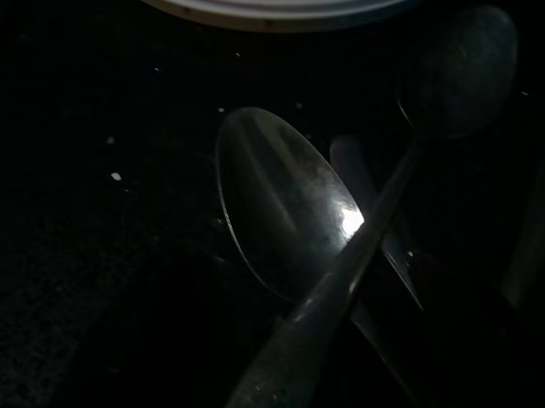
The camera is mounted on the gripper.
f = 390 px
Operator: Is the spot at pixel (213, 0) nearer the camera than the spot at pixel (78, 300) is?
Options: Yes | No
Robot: No
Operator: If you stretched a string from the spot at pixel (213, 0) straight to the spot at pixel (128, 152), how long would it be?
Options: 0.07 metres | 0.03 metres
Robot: 0.07 metres
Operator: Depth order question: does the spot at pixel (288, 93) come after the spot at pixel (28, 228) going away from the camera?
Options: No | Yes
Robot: Yes
